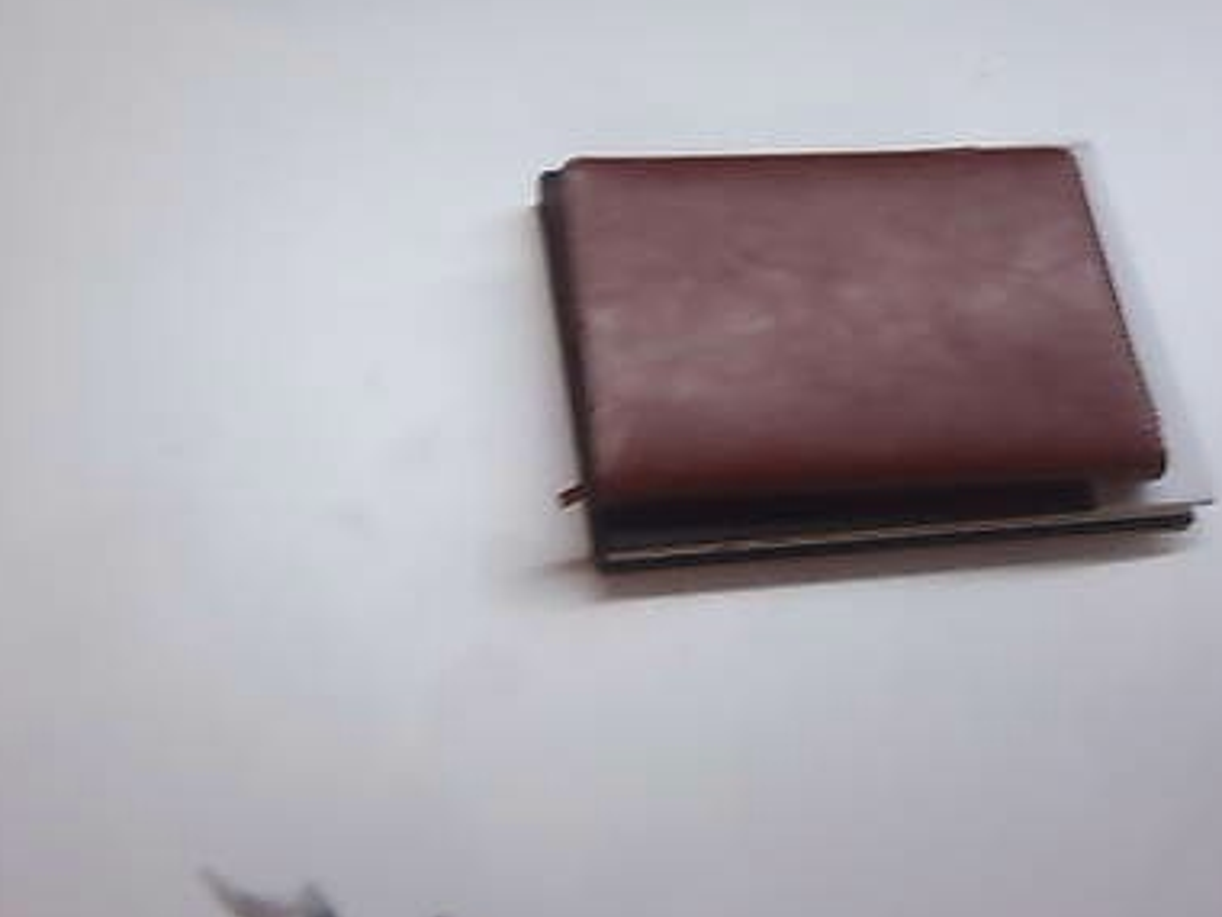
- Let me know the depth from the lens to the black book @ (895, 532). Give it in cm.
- around 56.1 cm
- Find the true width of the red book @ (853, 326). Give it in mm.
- around 223 mm
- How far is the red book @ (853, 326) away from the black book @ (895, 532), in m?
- around 0.081 m
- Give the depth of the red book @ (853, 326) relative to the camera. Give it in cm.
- around 57.0 cm
